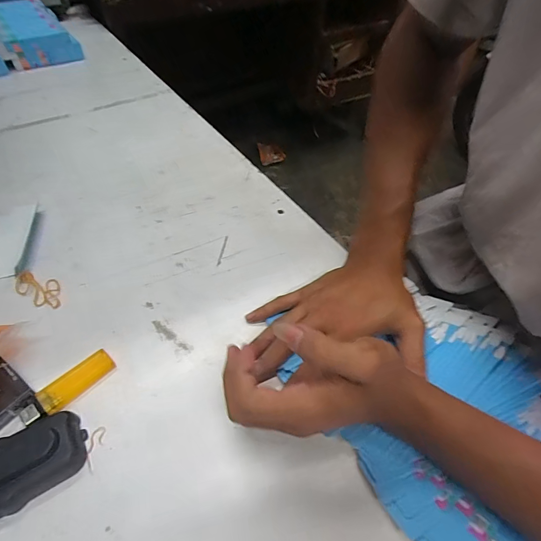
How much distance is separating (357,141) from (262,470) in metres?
1.713

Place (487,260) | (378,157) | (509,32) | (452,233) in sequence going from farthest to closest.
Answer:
(452,233)
(378,157)
(487,260)
(509,32)

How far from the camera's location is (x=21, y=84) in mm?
690

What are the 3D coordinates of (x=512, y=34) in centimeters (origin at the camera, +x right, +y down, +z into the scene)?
(16.5, -16.1, 24.4)

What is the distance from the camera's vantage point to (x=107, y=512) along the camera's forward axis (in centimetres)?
26.3

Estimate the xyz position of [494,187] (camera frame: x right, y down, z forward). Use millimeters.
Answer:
(178, -66, 285)

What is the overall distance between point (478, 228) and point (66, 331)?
1.327ft

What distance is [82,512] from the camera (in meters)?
0.263

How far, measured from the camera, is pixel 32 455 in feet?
0.872

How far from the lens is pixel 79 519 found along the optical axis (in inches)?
10.25

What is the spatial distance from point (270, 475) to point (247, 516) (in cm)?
3.2

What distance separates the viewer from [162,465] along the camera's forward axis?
0.285 meters

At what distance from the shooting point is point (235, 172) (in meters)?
0.533

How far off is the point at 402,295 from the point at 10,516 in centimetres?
35.2

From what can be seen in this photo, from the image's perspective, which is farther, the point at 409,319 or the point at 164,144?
the point at 164,144

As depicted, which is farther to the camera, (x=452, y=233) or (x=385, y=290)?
(x=452, y=233)

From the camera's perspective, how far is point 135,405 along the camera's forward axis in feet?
1.035

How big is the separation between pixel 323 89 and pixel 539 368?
1.329 meters

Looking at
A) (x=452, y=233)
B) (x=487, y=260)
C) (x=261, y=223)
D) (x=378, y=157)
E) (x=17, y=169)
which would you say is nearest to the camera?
(x=487, y=260)

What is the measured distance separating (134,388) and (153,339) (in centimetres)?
5.1

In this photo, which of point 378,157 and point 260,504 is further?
point 378,157

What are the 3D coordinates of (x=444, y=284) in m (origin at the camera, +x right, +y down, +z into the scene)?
(0.189, 0.015, 0.389)

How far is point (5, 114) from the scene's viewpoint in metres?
0.683
